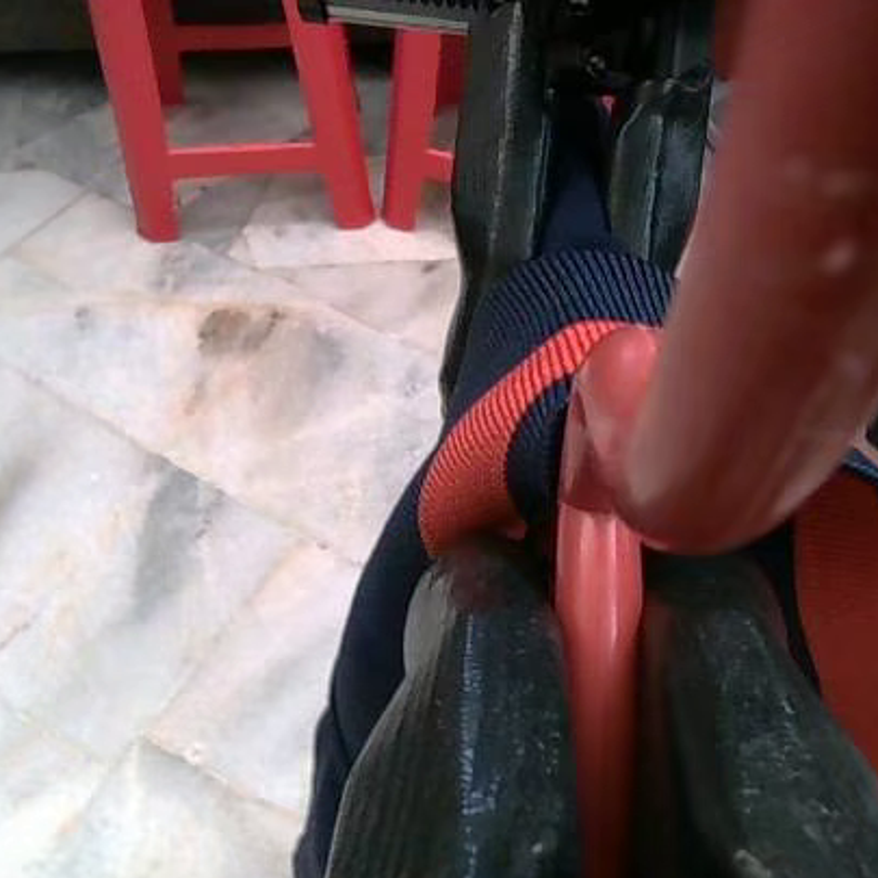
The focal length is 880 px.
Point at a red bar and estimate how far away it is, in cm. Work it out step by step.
Pixel: (211, 161)
Endpoints: (169, 164), (316, 154)
Apparent size = √((316 − 169)² + (164 − 154)²) = 147 px
True size ≈ 20.0 cm
Distance = focal length × true size / apparent size = 880 × 20.0 / 147 = 119.7 cm
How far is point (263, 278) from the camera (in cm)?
124.9
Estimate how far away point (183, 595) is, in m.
0.968
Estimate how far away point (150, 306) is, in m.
1.193
